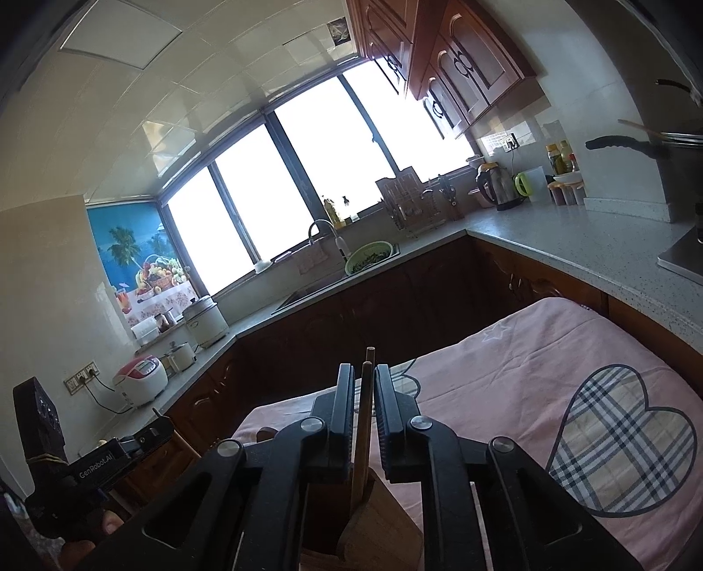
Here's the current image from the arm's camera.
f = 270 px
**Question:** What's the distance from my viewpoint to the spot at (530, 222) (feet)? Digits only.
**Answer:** 2.6

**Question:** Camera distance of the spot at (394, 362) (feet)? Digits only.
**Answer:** 4.9

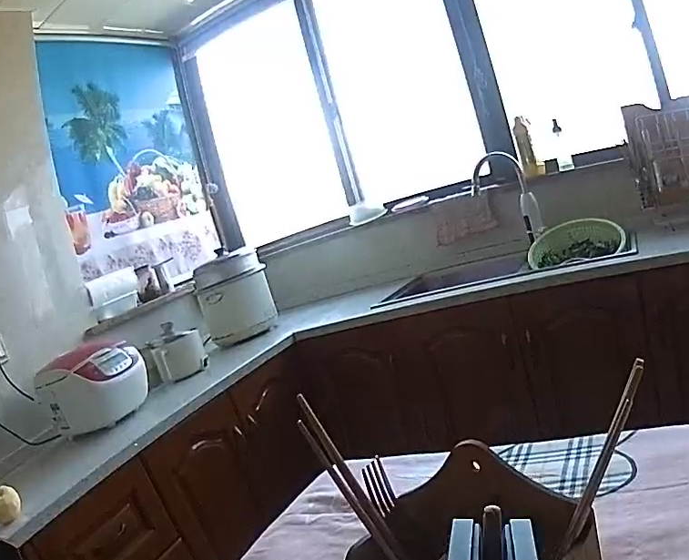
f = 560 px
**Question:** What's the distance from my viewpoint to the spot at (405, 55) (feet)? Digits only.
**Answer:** 7.3

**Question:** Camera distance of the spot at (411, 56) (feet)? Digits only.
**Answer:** 7.3

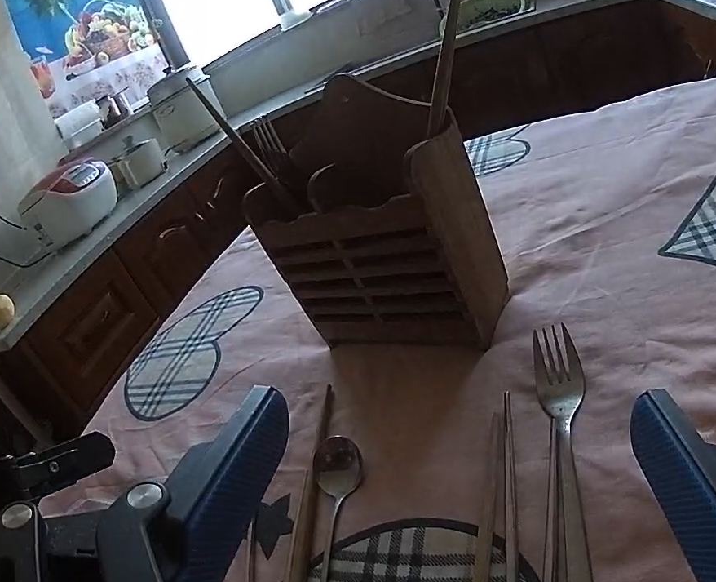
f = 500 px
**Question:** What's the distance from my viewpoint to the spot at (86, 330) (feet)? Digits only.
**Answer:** 3.6

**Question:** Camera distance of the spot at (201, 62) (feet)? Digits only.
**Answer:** 7.9

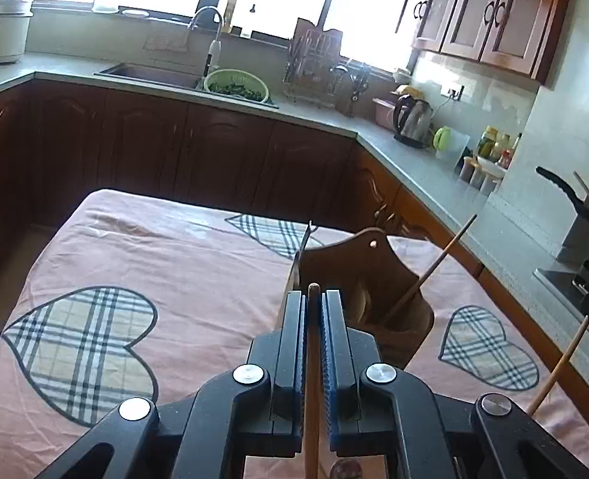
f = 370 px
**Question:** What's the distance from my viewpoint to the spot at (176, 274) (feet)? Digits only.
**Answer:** 1.7

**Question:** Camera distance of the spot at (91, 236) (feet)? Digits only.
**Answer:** 1.7

